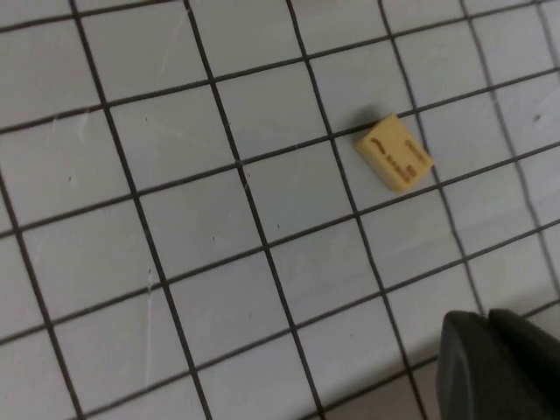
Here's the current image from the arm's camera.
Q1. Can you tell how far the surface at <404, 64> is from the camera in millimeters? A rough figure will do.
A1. about 274 mm

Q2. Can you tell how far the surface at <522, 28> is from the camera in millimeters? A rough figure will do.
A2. about 292 mm

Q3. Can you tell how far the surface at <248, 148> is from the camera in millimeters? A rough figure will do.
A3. about 251 mm

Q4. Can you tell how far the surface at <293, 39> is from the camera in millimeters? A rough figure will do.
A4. about 260 mm

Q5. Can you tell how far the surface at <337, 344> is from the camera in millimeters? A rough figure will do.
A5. about 257 mm

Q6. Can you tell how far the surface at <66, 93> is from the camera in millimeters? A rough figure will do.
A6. about 233 mm

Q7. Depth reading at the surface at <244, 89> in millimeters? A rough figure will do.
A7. about 253 mm

